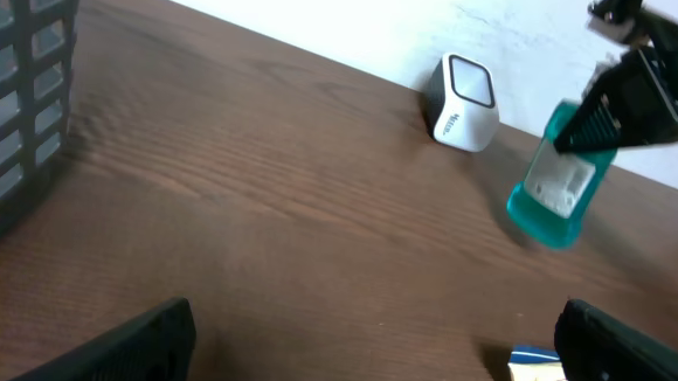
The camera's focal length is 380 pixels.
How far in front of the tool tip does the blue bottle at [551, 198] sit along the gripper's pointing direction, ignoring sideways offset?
roughly 247 mm
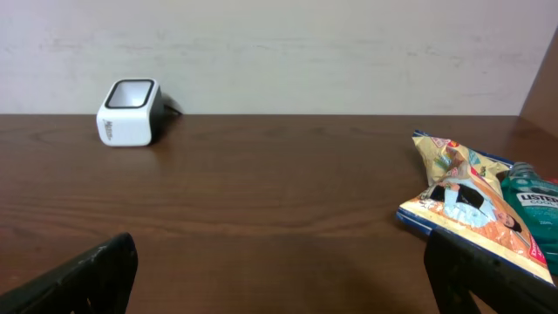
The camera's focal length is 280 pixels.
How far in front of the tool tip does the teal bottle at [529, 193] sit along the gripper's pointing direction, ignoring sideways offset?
roughly 224 mm
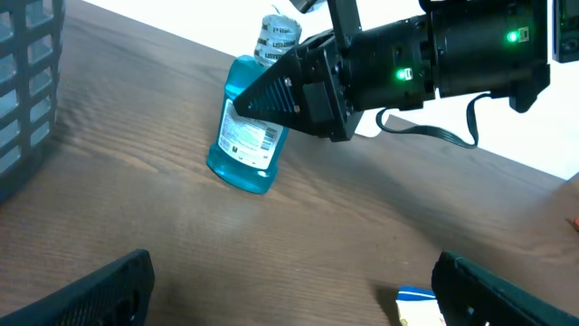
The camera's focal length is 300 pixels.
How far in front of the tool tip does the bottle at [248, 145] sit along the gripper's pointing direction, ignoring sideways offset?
roughly 195 mm
